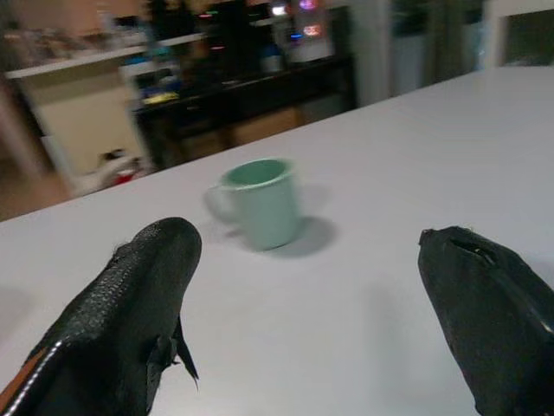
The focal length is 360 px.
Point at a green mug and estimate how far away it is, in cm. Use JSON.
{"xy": [260, 202], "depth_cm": 35.3}
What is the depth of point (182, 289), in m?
0.089
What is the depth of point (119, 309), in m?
0.062
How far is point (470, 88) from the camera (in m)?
0.799
